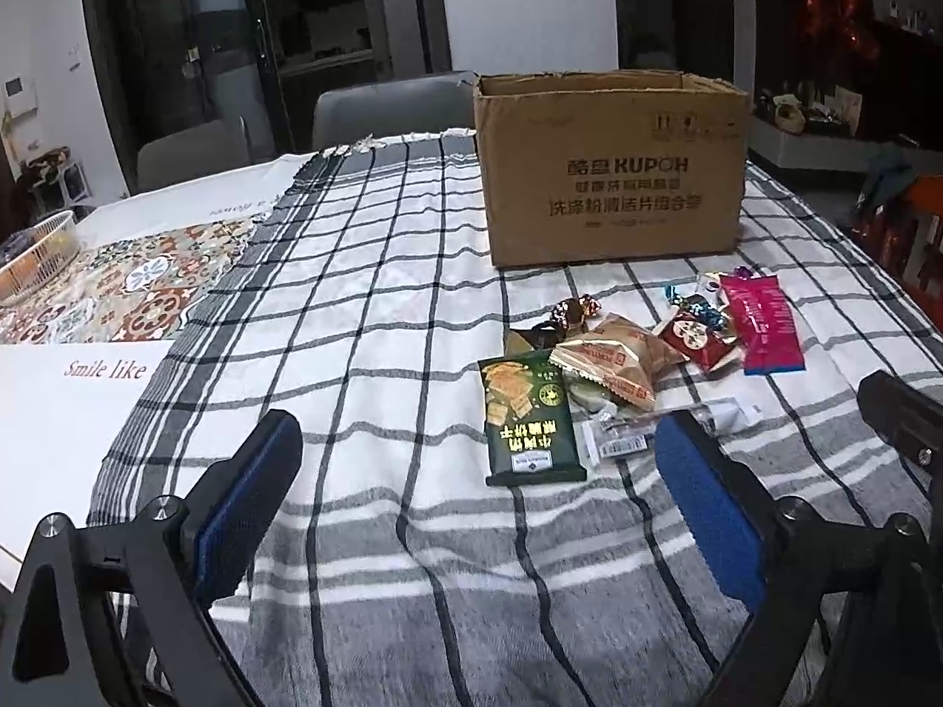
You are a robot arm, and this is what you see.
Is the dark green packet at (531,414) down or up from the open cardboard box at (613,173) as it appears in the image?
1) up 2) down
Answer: 2) down
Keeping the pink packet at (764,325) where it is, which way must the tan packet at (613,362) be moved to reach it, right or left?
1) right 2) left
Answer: 1) right
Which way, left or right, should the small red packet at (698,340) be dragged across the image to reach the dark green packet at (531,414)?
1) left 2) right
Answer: 1) left
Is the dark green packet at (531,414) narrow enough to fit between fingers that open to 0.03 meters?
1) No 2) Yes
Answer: 1) No
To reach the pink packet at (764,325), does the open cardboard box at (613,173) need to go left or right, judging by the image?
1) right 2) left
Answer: 1) right
